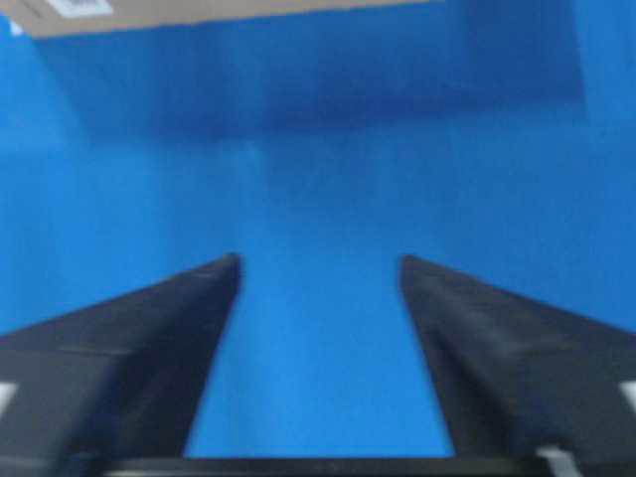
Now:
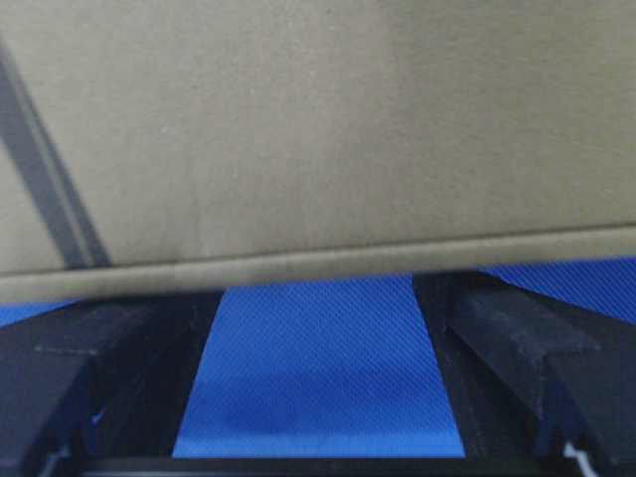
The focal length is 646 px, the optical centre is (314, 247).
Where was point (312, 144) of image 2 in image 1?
out of view
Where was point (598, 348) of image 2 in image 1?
on the gripper
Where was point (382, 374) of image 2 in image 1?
[389, 89]
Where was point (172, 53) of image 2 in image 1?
out of view
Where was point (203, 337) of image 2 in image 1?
on the gripper
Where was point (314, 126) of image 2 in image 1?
out of view
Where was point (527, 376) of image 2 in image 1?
on the gripper
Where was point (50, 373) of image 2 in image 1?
on the gripper
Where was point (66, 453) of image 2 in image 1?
on the gripper
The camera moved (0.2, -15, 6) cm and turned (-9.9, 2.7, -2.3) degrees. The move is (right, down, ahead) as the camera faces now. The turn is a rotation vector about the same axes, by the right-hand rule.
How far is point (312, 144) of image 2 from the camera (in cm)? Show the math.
Match in image 1: out of view, so can't triangulate
Depth by eye ≈ 11.4 cm
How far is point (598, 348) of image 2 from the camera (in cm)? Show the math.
Match in image 1: it moves with the camera, so can't triangulate
Depth by eye ≈ 8.7 cm
